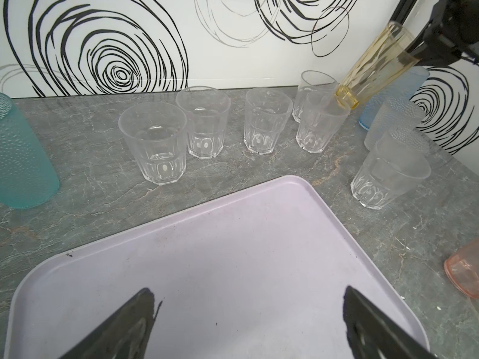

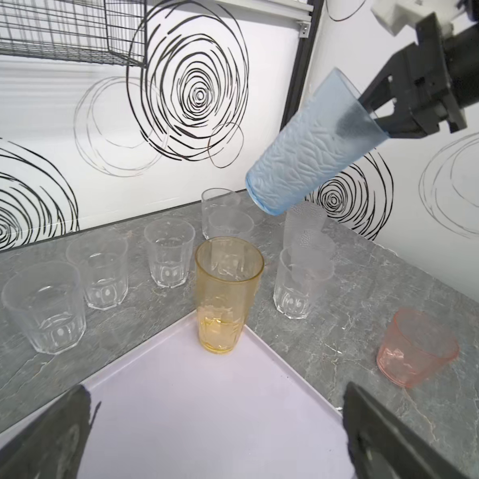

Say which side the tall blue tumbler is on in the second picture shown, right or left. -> Right.
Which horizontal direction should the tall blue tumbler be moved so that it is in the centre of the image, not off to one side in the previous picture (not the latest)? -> Right.
